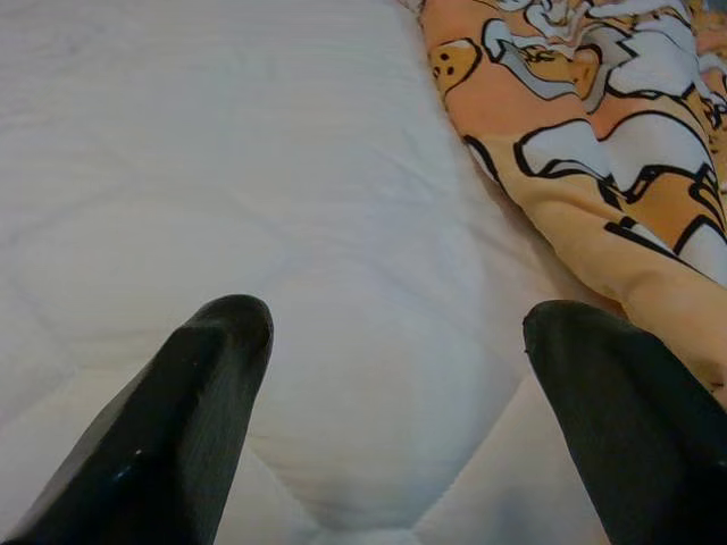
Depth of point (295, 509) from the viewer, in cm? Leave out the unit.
18.4
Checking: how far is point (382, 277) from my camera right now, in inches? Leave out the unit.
9.4
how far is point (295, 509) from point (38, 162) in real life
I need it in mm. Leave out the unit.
245
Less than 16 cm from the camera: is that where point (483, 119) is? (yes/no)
No.
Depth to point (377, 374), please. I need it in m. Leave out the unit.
0.207
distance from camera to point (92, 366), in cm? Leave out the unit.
19.0
